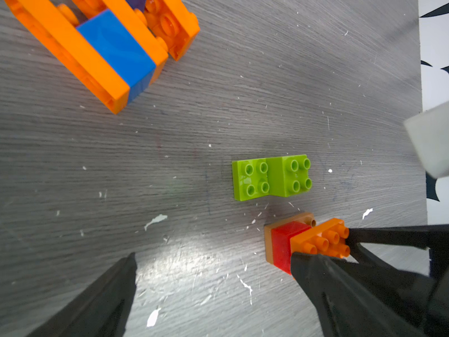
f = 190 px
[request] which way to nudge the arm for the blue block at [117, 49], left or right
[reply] Left.
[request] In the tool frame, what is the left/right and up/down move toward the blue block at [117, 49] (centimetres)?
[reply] Left by 5.1 cm, up by 9.3 cm.
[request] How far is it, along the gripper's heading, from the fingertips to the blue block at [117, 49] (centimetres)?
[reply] 4.6 cm.
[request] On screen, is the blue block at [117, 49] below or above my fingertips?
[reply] Above.
